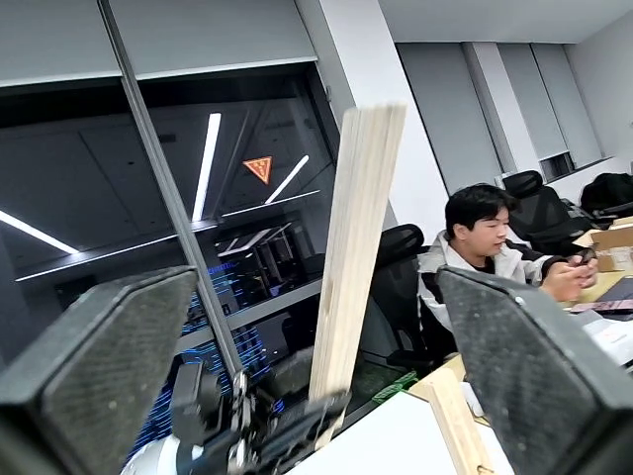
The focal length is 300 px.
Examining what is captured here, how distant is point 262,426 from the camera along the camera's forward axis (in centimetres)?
21.0

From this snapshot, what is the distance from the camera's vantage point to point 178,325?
0.284 ft

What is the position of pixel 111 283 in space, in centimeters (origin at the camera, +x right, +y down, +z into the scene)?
(-4.8, 0.7, 7.0)

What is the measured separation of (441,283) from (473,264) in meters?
1.195

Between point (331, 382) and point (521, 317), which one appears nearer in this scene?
point (521, 317)

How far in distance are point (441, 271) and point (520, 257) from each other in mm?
1320

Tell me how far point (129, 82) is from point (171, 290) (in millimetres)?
1890

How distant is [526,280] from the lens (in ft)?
3.899

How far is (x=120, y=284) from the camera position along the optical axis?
0.069 m

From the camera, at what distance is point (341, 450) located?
622 mm

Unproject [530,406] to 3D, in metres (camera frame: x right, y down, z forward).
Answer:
(0.042, 0.029, 0.058)

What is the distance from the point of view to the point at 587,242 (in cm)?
109.0

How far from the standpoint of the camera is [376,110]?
12.7 centimetres

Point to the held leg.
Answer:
(355,248)

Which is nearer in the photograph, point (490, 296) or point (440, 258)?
point (490, 296)

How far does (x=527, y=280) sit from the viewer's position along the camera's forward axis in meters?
1.186

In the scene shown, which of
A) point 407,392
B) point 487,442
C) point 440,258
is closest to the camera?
point 487,442

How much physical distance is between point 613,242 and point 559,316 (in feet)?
4.522
